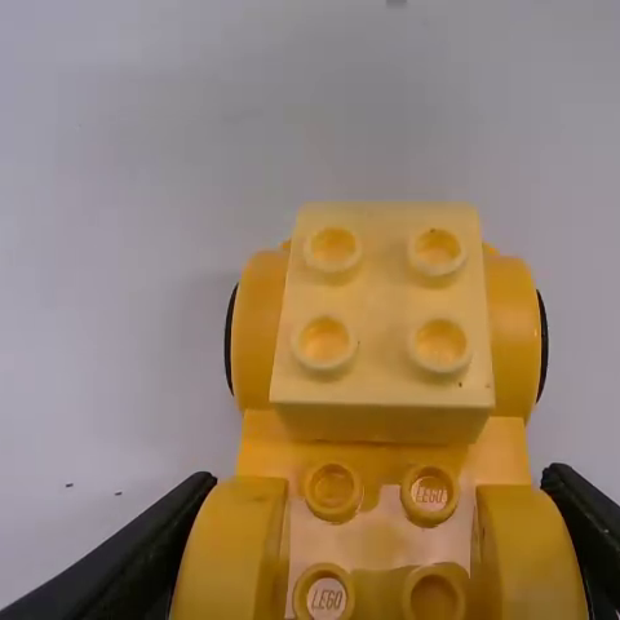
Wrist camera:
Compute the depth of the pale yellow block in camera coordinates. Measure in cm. approx. 8.0 cm
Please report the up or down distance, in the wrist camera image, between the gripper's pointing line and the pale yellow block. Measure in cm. up by 4.0 cm
